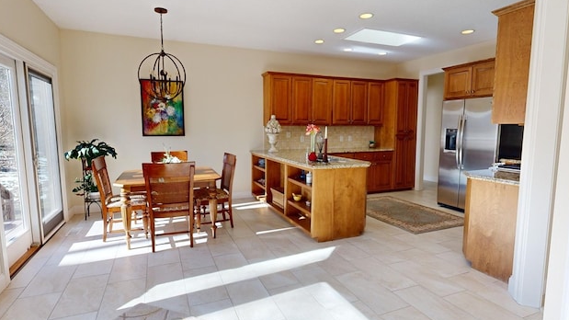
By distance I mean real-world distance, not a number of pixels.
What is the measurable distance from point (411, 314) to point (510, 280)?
0.94m

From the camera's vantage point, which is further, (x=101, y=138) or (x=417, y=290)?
(x=101, y=138)

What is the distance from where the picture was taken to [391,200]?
17.7ft

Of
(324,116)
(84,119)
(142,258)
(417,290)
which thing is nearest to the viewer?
(417,290)

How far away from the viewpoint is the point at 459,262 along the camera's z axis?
292cm

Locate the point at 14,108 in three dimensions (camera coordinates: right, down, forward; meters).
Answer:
(-2.79, -0.54, 3.00)

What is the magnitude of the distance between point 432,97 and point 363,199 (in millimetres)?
4998

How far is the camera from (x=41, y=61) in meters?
3.48

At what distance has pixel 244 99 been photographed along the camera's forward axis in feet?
17.7

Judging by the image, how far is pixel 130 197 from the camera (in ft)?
11.7

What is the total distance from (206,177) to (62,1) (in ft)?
8.36

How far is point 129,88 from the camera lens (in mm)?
4633

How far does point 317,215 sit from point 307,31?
2716 mm

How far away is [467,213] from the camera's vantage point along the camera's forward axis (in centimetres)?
285

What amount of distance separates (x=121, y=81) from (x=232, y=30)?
1.93 m

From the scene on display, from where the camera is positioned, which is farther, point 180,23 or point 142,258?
point 180,23

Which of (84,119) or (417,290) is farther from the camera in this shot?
(84,119)

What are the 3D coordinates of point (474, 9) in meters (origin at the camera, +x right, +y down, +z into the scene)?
(2.26, -1.79, 3.52)

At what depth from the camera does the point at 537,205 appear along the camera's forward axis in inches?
83.7

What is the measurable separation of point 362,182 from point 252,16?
8.20ft

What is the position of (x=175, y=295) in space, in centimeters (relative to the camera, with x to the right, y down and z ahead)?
(-86, 107, 231)

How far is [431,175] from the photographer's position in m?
7.38

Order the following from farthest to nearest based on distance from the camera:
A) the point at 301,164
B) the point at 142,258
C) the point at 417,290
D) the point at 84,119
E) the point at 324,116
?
the point at 324,116, the point at 84,119, the point at 301,164, the point at 142,258, the point at 417,290
